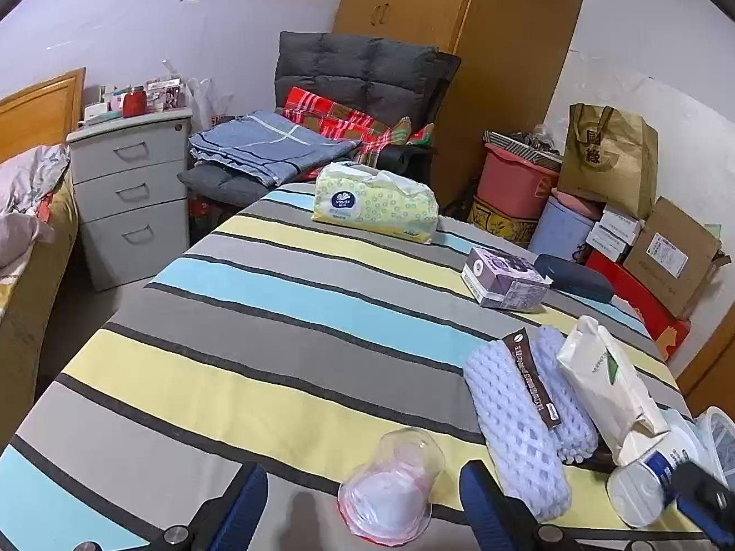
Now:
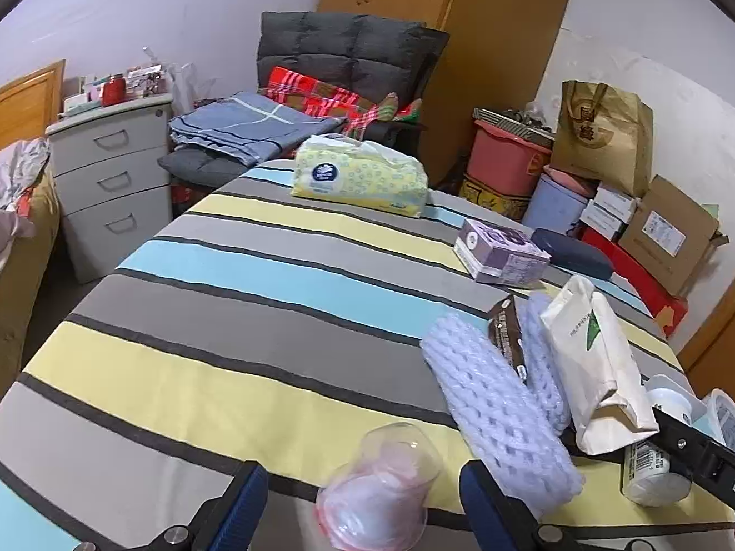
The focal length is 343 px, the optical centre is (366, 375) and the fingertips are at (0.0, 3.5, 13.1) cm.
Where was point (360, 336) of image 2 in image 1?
[376, 355]
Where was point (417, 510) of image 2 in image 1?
[424, 504]
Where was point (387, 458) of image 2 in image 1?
[400, 457]
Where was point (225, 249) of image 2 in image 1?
[252, 270]
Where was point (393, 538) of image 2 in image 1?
[402, 527]
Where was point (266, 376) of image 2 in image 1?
[294, 388]
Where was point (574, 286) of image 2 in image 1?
[584, 327]
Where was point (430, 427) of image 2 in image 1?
[437, 435]
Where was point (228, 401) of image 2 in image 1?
[260, 408]
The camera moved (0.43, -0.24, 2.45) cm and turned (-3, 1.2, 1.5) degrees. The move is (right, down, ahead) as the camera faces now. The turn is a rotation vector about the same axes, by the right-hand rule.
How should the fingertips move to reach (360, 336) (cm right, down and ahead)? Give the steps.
Same point in image 1: (376, 355)
Lens distortion: small
With the camera's turn undone = (376, 355) rotated by (3, -1.2, -1.5) degrees = (368, 337)
Parallax in x = 368 - 360 = 8 px, too small to triangulate
Depth: about 19.1 cm
Right of the camera = (x - centre x) * depth / focal length = (360 - 366) * 19.1 / 343 = -0.3 cm
Down from the camera = (y - centre y) * depth / focal length = (336 - 375) * 19.1 / 343 = -2.2 cm
From the fingertips = (right, down, depth) - fingertips = (-0.3, -2.2, 19.1) - (0.0, 3.5, 13.1) = (-0.3, -5.7, 6.0) cm
Between the fingers? no
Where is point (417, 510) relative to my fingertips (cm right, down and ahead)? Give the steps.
Same point in image 1: (424, 504)
Lens distortion: small
With the camera's turn undone = (424, 504) rotated by (3, -1.2, -1.5) degrees = (419, 482)
Parallax in y = 482 - 510 = -28 px
Pixels from centre = 482 - 375 = 107 px
Depth = (focal length * move down - pixels from centre * move ahead) / parallax = (343 * (-0.24) - 107 * 2.45) / (-28) = (-82.32 - 262.15) / (-28) = -344.47 / (-28) = 12.3 cm
Right of the camera: about 1.9 cm
Down from the camera: about 5.2 cm
From the fingertips = (right, down, depth) - fingertips = (1.9, 5.2, 12.3) - (0.0, 3.5, 13.1) = (1.9, 1.7, -0.8) cm
Between the fingers? maybe
